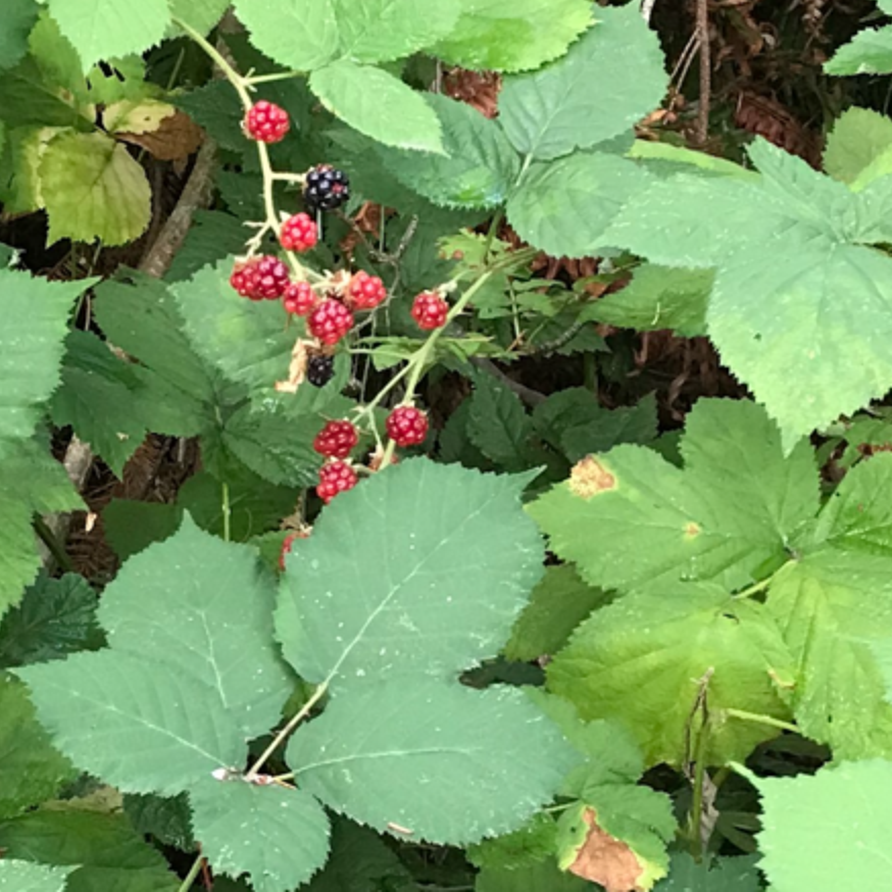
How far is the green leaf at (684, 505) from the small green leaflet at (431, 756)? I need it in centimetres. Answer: It's about 13.9cm.
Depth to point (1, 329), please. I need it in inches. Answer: Close to 18.5in.
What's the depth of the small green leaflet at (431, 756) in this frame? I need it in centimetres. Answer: Roughly 43.4cm.
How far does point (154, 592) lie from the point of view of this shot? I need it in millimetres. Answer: The depth is 464mm.
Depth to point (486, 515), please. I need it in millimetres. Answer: I'd estimate 461mm.
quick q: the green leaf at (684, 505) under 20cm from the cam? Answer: no
